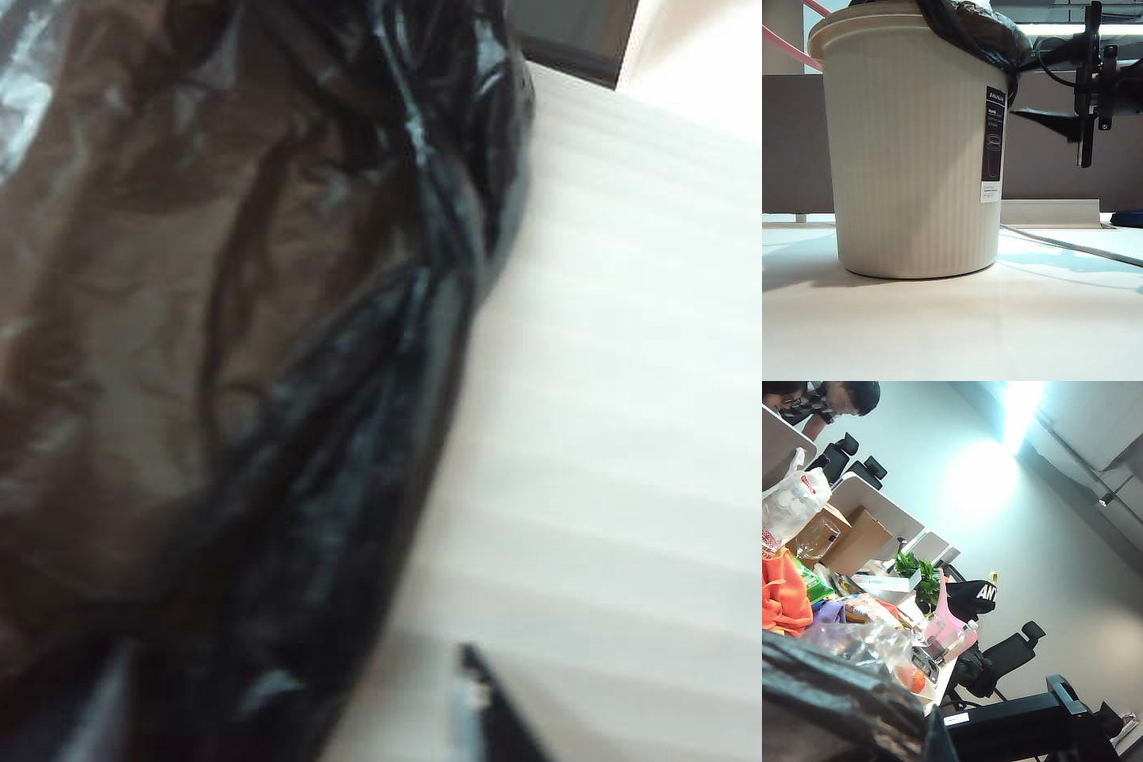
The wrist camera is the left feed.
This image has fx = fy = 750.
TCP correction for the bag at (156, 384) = 1.3 centimetres to the left, then 3.9 centimetres up
